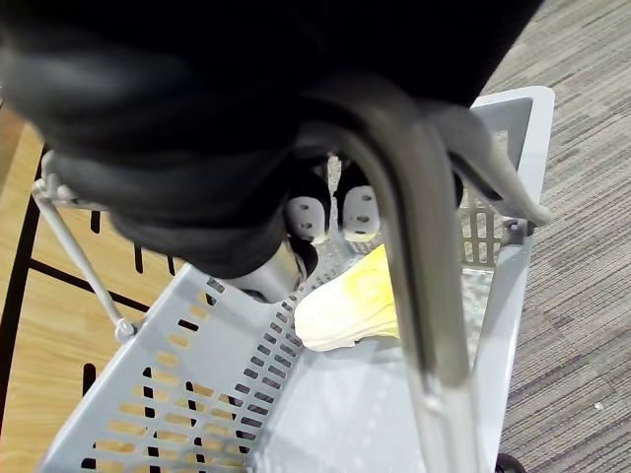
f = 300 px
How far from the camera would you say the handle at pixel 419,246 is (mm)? That's 59 millimeters.
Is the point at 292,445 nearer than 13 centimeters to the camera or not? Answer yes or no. no
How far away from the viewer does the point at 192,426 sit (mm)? Around 279 millimeters.
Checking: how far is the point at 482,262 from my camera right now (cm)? The depth is 27.3 centimeters.
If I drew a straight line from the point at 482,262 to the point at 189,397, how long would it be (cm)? Somewhere around 29.6 centimeters.
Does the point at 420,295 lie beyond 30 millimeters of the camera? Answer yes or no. yes
